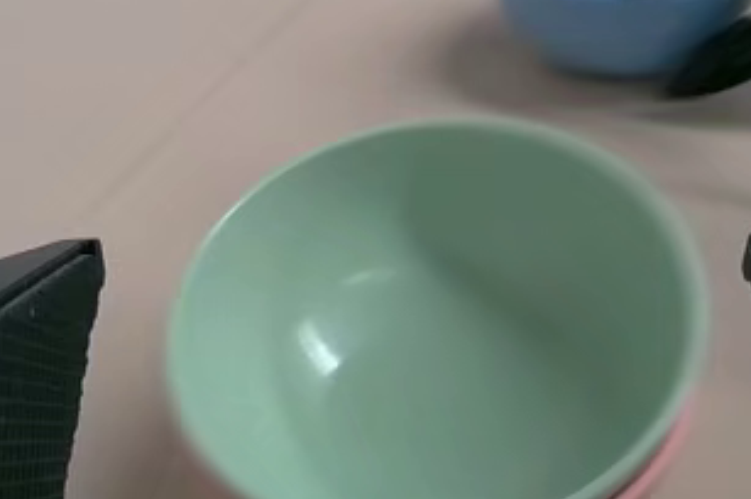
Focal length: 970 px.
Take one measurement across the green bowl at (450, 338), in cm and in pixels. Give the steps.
Physical size ≈ 12.9 cm
Endpoints: (166, 354), (706, 324)
Apparent size = √((706 - 166)² + (354 - 324)²) = 541 px
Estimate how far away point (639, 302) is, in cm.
25.1
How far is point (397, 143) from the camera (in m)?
0.29
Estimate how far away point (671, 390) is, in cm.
21.2
